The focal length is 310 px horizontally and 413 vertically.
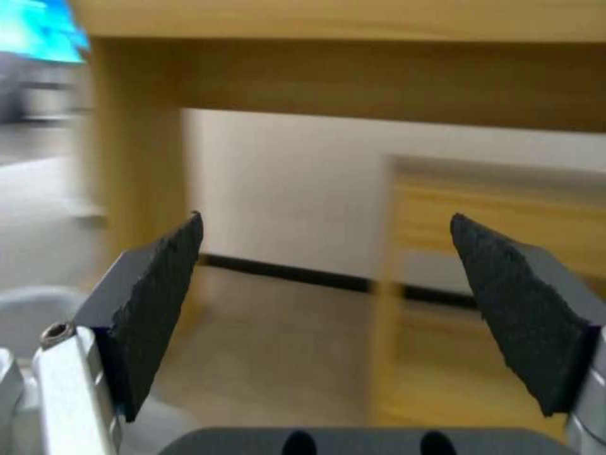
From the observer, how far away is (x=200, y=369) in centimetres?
92.7

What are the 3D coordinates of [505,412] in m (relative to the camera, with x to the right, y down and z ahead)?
(0.476, 0.325, 0.705)

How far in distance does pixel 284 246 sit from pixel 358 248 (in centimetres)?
34.1

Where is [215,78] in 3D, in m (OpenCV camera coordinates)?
(-0.287, -0.371, 1.010)

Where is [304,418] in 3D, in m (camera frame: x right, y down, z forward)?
(0.006, 0.381, 0.809)

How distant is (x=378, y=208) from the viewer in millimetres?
1301

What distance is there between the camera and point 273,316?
116.2 cm

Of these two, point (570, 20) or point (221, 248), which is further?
point (221, 248)

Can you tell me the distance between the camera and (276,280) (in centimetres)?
139.1

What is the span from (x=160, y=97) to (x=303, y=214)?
2.230ft

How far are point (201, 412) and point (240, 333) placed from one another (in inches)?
11.35

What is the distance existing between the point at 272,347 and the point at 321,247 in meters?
0.48

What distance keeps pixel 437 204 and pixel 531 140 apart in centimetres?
81.8

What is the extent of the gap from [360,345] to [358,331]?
6.8cm

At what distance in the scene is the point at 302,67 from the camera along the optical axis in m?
0.94

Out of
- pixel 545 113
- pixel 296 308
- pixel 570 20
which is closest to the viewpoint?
pixel 570 20

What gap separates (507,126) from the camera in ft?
2.87

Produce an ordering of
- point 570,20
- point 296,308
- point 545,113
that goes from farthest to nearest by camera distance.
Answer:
point 296,308, point 545,113, point 570,20

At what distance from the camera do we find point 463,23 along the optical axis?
49.4 centimetres

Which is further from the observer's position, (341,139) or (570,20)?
(341,139)

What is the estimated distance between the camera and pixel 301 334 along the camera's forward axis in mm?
1087

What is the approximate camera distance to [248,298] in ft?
4.13

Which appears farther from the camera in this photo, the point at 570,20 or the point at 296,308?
the point at 296,308
